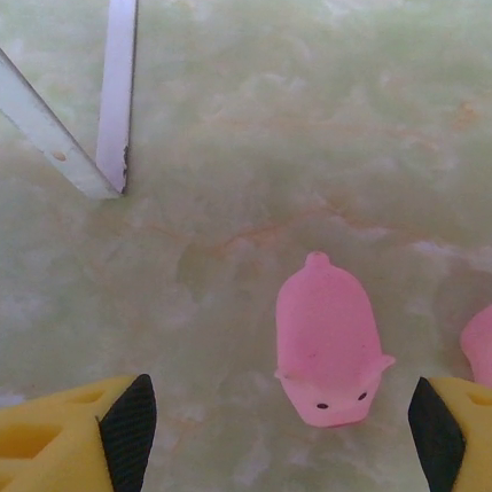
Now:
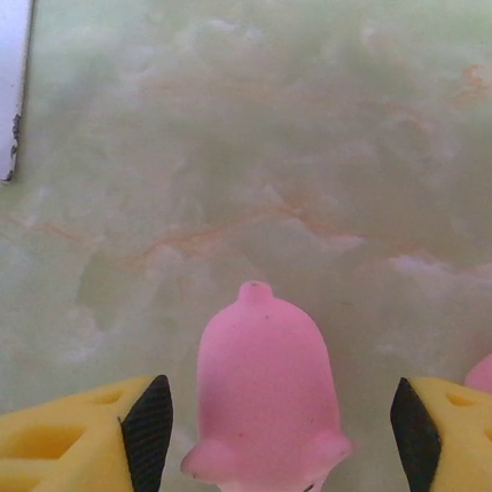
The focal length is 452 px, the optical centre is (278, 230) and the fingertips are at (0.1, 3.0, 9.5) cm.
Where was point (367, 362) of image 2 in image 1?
[398, 321]
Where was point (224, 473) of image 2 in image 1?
[303, 382]
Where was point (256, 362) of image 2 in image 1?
[322, 306]
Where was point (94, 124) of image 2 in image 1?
[183, 151]
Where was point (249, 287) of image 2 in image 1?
[313, 255]
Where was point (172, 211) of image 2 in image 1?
[245, 213]
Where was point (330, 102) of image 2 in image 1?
[359, 130]
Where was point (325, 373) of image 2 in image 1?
[370, 315]
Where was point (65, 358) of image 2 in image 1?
[170, 323]
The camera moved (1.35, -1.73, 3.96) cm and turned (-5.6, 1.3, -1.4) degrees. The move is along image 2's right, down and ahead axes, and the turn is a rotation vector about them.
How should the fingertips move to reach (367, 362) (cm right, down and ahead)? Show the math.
In image 1: (398, 321)
Lens distortion: small
Corrected for the turn = (398, 321) rotated by (5.6, -1.3, 1.4) degrees = (384, 278)
Shift in y = 278 - 362 = -84 px
Pixels from centre = 278 - 230 = 48 px
Depth = (focal length × move down - pixels from centre × move ahead) / shift = (452 × (-1.73) - 48 × 3.96) / (-84) = (-781.96 - 190.08) / (-84) = -972.04 / (-84) = 11.6 cm
Right of the camera = (x - centre x) × depth / focal length = (367 - 278) × 11.6 / 452 = 2.3 cm
Down from the camera = (y - centre y) × depth / focal length = (362 - 230) × 11.6 / 452 = 3.4 cm
Offset = (right, down, depth) - fingertips = (2.3, 3.4, 11.6) - (0.1, 3.0, 9.5) = (2.2, 0.4, 2.1) cm
Between the fingers? no
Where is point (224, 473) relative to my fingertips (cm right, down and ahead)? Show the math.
In image 1: (303, 382)
Lens distortion: small
Corrected for the turn = (303, 382) rotated by (5.6, -1.3, 1.4) degrees = (289, 335)
Shift in y = 335 - 473 = -138 px
Pixels from centre = 335 - 230 = 105 px
Depth = (focal length × move down - pixels from centre × move ahead) / shift = (452 × (-1.73) - 105 × 3.96) / (-138) = (-781.96 - 415.8) / (-138) = -1197.76 / (-138) = 8.7 cm
Right of the camera = (x - centre x) × depth / focal length = (224 - 278) × 8.7 / 452 = -1.0 cm
Down from the camera = (y - centre y) × depth / focal length = (473 - 230) × 8.7 / 452 = 4.7 cm
Offset = (right, down, depth) - fingertips = (-1.0, 4.7, 8.7) - (0.1, 3.0, 9.5) = (-1.1, 1.7, -0.8) cm
Between the fingers? maybe
